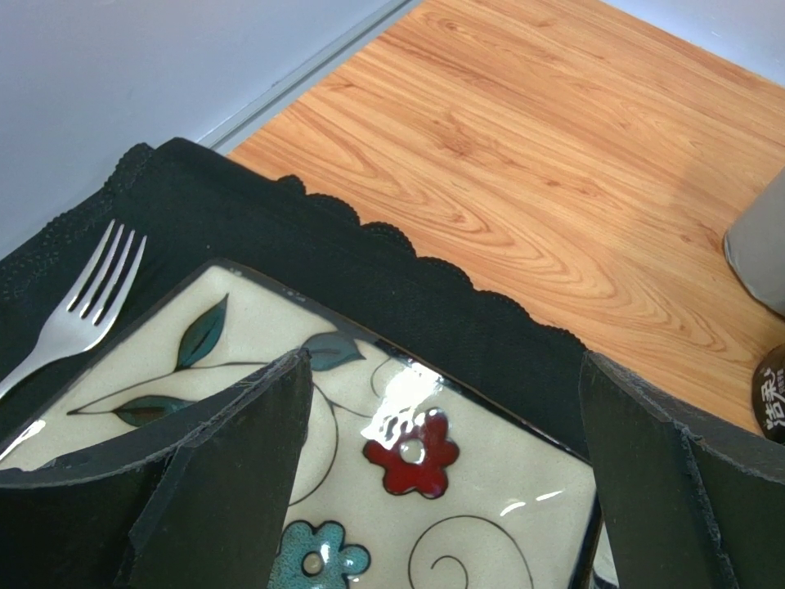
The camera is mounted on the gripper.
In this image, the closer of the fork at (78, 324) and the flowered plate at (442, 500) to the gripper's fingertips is the flowered plate.
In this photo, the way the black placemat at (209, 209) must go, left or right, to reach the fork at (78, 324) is left.
